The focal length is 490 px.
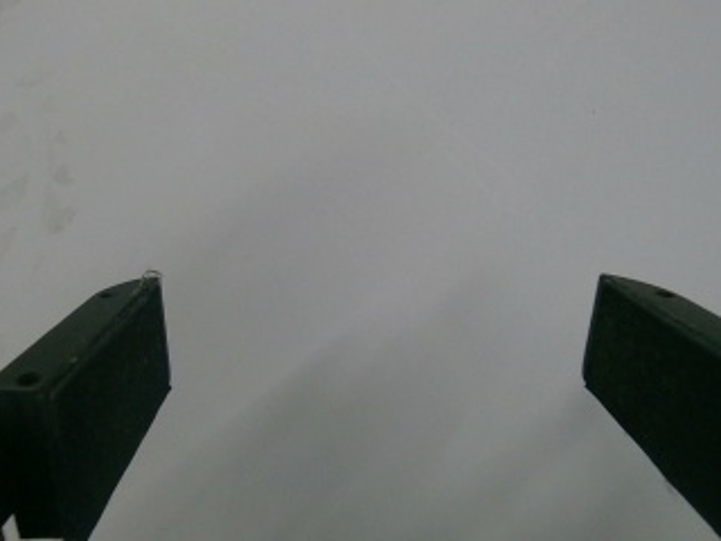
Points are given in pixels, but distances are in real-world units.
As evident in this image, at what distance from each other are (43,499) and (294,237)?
0.111 m

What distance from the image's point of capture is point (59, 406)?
2.31 inches

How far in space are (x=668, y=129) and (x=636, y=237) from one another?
0.153ft

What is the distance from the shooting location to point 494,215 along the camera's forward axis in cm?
16.0

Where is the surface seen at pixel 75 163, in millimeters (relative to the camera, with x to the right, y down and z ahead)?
(-115, -43, 188)

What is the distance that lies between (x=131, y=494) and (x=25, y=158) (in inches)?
5.82

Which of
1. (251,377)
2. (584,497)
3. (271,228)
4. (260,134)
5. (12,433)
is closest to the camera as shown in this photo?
(12,433)

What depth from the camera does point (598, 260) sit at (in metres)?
0.147

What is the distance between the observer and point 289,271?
6.12 inches

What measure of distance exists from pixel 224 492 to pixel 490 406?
7.2 cm

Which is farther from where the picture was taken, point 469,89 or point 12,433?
point 469,89

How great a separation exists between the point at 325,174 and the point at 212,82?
2.96 inches

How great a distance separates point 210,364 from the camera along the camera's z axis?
0.142 meters

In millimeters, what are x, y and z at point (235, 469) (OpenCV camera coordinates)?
(-33, 53, 127)

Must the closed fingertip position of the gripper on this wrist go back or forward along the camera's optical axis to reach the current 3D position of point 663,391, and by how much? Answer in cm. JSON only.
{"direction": "back", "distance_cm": 3.3}

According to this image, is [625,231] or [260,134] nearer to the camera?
[625,231]

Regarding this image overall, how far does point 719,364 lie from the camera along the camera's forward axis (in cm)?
7.1

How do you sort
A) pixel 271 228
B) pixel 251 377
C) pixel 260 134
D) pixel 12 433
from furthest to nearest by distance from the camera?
pixel 260 134 > pixel 271 228 > pixel 251 377 > pixel 12 433

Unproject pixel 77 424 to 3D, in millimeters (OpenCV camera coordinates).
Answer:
(-38, 21, 63)

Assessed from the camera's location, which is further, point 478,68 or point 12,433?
point 478,68

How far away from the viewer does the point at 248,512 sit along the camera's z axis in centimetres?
12.1

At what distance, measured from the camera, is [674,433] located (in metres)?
0.079

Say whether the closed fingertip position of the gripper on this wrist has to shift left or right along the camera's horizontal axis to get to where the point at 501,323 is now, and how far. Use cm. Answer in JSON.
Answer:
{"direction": "right", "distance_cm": 3.9}

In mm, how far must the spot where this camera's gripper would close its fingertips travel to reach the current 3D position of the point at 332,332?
33

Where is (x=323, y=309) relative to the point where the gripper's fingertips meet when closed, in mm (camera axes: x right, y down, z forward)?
(-12, 5, 34)

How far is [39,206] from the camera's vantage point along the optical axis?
7.03 inches

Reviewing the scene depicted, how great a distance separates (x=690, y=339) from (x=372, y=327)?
8.2cm
